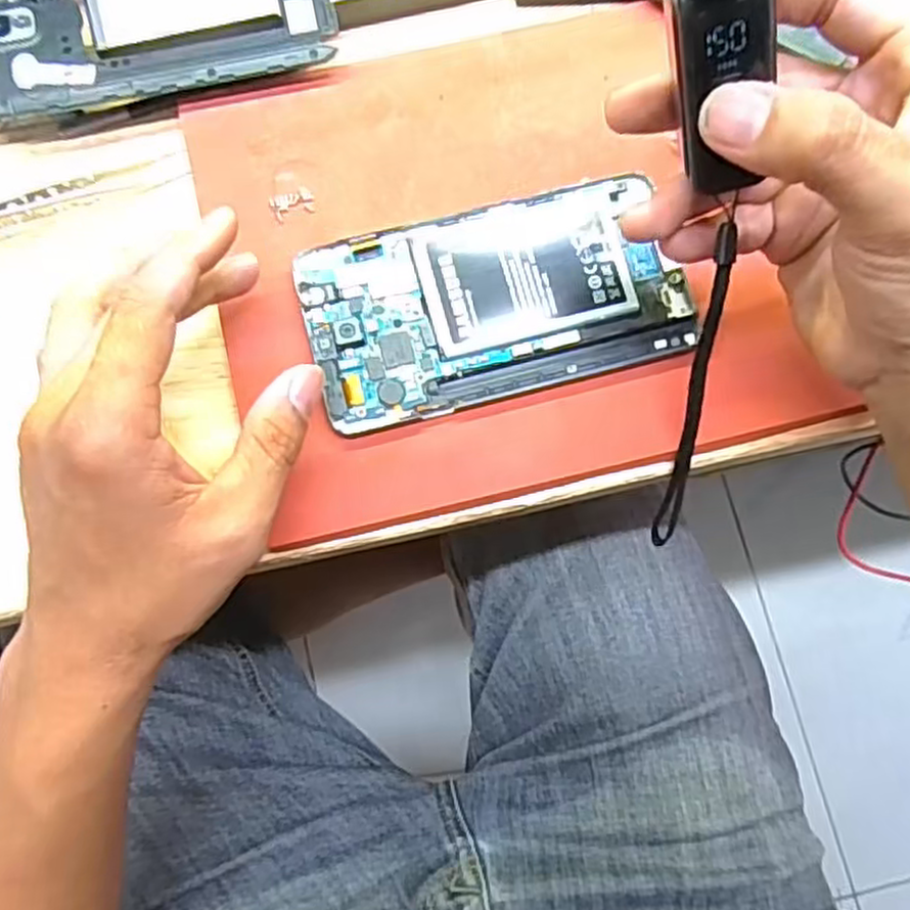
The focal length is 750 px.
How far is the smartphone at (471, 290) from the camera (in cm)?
29.5
